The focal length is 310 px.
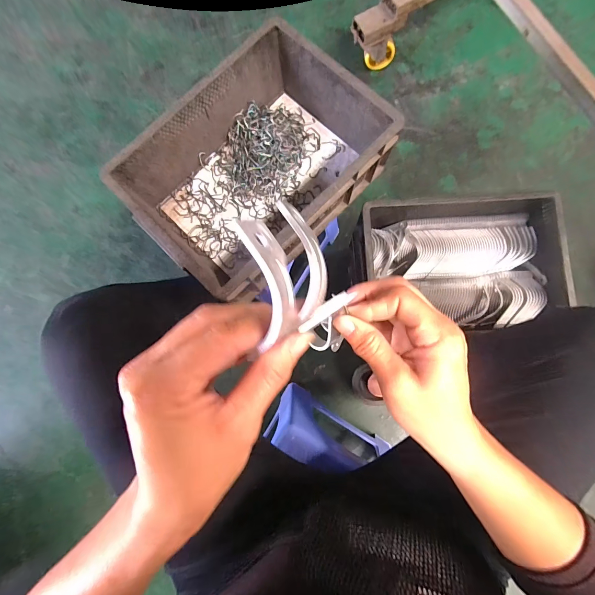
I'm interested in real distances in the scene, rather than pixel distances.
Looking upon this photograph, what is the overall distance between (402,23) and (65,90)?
0.903 metres

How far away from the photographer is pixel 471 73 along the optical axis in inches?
32.13

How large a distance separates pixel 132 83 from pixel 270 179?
66.3cm

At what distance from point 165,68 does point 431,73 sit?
729 millimetres

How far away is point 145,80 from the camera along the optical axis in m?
0.862

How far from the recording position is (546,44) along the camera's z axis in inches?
24.51

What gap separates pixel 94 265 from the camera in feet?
2.544

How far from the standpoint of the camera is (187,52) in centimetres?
87.1

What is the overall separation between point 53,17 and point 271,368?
130.7 centimetres

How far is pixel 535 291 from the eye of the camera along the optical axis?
55.6cm

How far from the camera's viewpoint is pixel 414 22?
0.870m

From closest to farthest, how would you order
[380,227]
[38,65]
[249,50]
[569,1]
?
1. [249,50]
2. [380,227]
3. [569,1]
4. [38,65]

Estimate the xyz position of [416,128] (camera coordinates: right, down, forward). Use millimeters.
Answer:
(310, -437, 811)

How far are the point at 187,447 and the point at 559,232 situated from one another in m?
0.654

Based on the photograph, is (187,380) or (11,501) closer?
(187,380)

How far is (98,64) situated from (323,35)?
0.631 m

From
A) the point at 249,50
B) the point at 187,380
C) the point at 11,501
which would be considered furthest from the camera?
the point at 11,501

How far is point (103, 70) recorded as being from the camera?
87.3 centimetres

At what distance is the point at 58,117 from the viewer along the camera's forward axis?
2.784 ft

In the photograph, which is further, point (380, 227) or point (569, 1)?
point (569, 1)

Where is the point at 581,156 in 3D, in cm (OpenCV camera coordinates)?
(70.5, -35.0, 77.7)

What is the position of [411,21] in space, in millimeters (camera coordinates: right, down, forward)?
(318, -770, 872)
